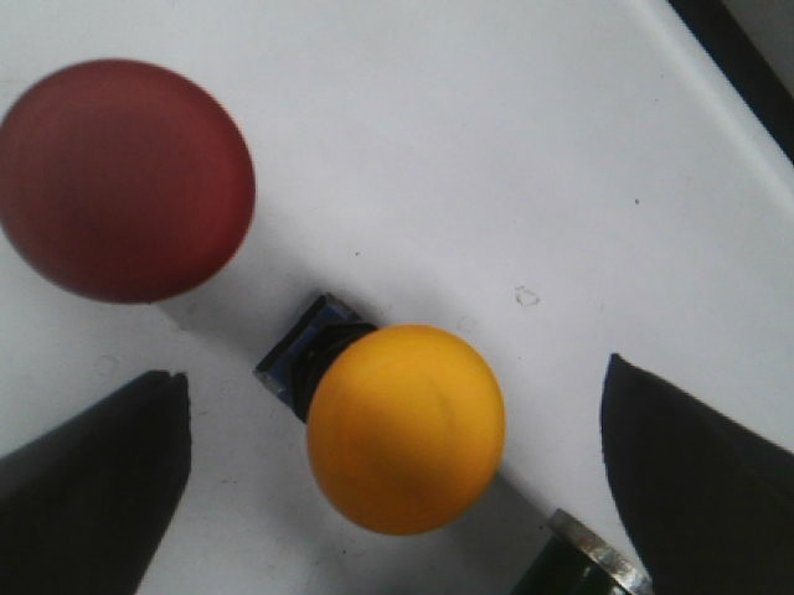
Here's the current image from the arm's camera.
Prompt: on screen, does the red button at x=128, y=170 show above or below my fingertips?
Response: Above.

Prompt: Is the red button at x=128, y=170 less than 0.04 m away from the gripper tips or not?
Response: No.

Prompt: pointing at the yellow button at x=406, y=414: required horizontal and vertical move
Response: Right 0.002 m, up 0.009 m.

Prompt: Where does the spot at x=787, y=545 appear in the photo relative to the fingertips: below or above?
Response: Below.

